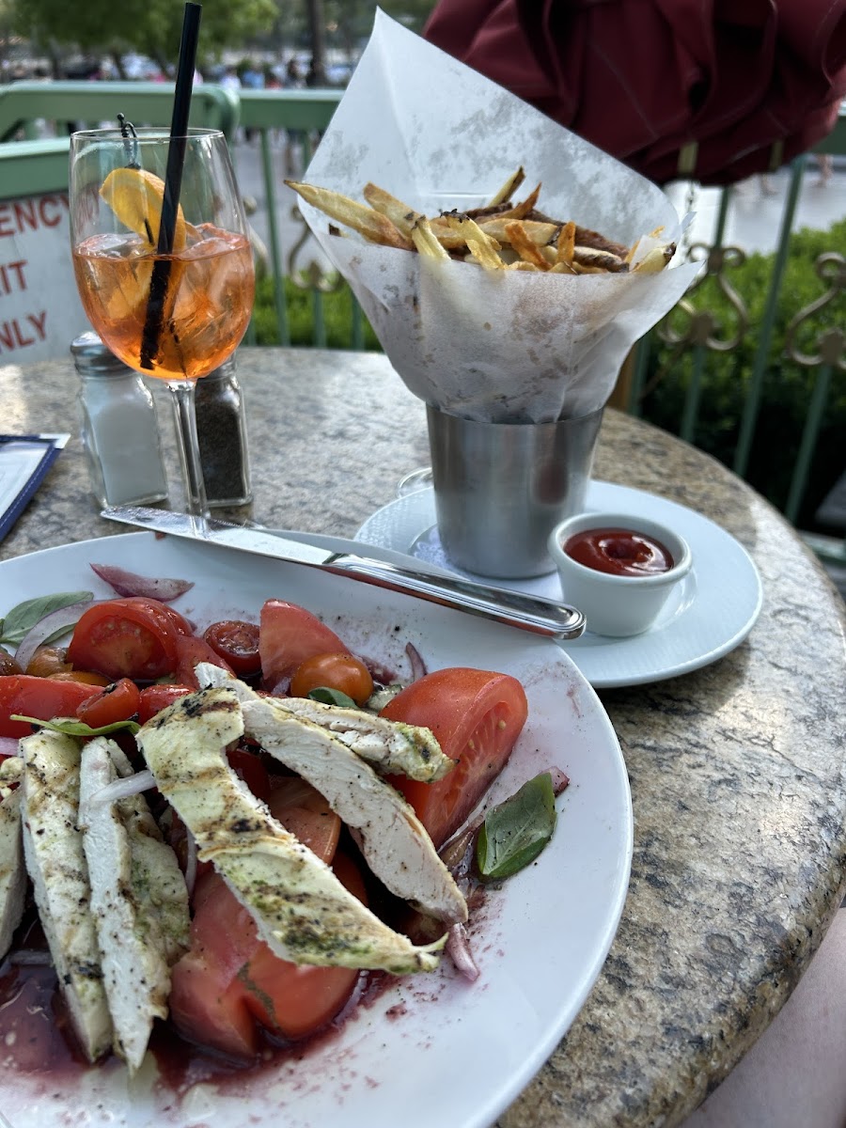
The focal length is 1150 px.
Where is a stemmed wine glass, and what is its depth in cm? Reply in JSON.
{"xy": [164, 267], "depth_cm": 54.5}
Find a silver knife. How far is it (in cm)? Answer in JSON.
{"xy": [366, 570], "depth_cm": 52.2}
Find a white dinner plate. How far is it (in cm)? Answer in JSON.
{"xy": [677, 624], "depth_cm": 54.5}
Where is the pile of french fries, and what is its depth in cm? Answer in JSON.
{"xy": [489, 231], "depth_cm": 54.9}
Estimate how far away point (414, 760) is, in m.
0.397
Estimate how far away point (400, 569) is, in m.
0.526
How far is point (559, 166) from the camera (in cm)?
66.5
